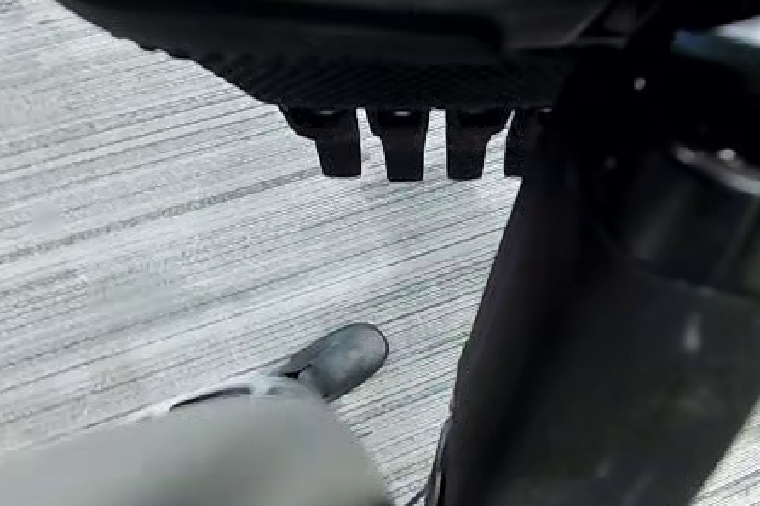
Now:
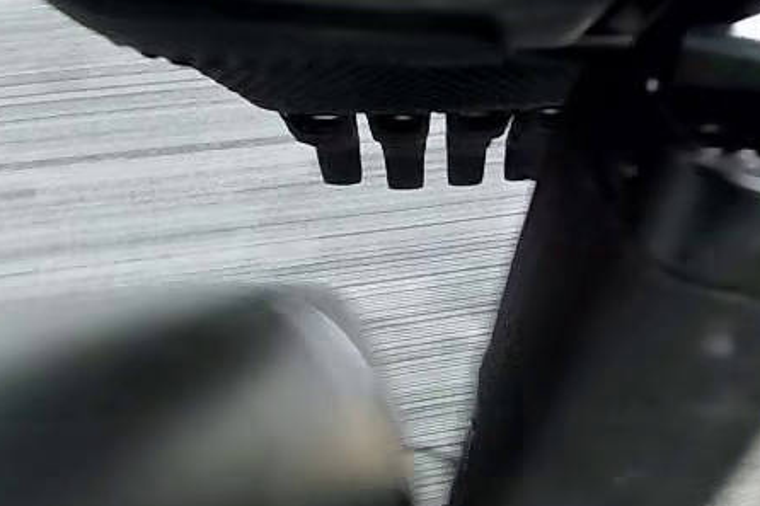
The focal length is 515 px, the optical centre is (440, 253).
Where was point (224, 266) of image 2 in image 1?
[306, 311]
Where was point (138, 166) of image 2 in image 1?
[189, 221]
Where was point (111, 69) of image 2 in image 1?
[129, 116]
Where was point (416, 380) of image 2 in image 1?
hidden
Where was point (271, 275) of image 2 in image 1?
[356, 311]
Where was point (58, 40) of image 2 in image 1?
[58, 91]
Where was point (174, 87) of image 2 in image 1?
[205, 127]
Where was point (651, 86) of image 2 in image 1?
on the gripper
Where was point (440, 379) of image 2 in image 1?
hidden
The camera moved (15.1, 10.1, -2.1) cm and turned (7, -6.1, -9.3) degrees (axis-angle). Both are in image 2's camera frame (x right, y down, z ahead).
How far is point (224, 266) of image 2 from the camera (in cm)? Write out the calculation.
Match in image 1: (306, 311)
Lens distortion: small
With the camera's turn undone = (306, 311) rotated by (-7, 6.1, 9.3) degrees = (348, 355)
Parallax in x = 348 - 224 = 124 px
Pixels from centre = 348 - 440 = -92 px
Depth = (focal length * move right - pixels from centre * move ahead) / parallax = (515 * 15.1 - (-92) * (-2.1)) / 124 = (7776.5 - 193.2) / 124 = 7583.3 / 124 = 61.2 cm
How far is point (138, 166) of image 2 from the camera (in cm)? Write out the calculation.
Match in image 1: (189, 221)
Lens distortion: small
With the camera's turn undone = (189, 221) rotated by (-7, 6.1, 9.3) degrees = (257, 250)
Parallax in x = 257 - 138 = 119 px
Pixels from centre = 257 - 440 = -183 px
Depth = (focal length * move right - pixels from centre * move ahead) / parallax = (515 * 15.1 - (-183) * (-2.1)) / 119 = (7776.5 - 384.3) / 119 = 7392.2 / 119 = 62.1 cm
